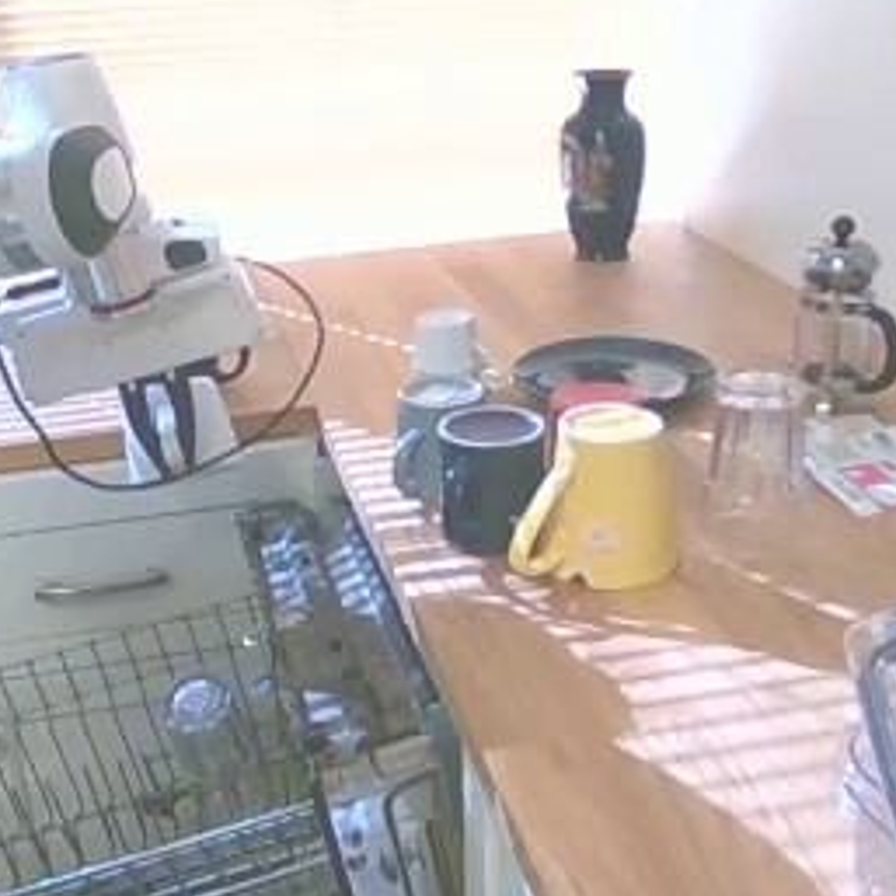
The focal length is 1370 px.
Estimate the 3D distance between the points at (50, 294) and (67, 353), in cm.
4.8
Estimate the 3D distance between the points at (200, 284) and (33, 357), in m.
0.144
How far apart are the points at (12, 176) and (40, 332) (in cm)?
18.4
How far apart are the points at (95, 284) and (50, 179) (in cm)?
13.9
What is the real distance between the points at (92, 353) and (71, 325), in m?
0.027
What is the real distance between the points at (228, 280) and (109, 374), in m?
0.123
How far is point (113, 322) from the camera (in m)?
1.071
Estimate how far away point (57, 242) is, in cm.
91.7
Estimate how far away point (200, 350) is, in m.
1.089
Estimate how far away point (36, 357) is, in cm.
107.2
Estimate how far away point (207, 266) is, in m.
1.052
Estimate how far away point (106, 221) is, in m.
0.931
